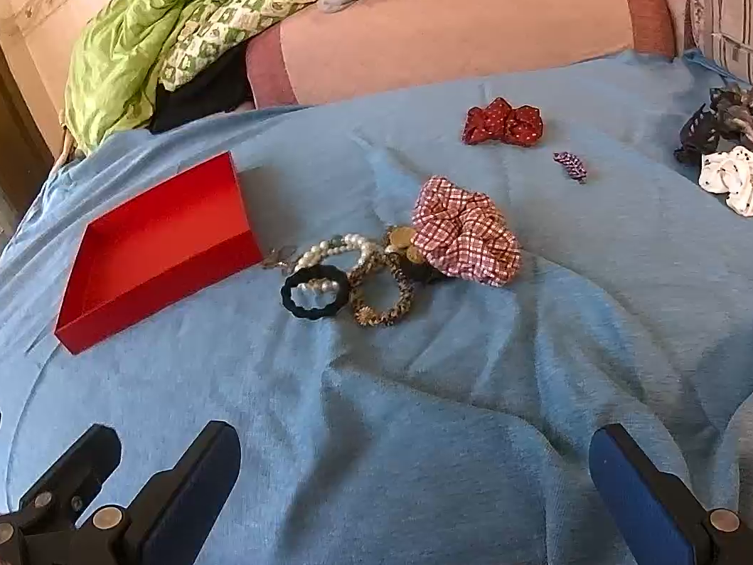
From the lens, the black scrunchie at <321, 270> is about 34.1 cm away.
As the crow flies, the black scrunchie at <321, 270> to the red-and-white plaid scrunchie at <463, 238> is 11.7 cm.
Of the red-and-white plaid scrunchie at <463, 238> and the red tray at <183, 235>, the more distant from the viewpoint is the red tray.
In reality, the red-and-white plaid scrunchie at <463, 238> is 8.6 cm wide.
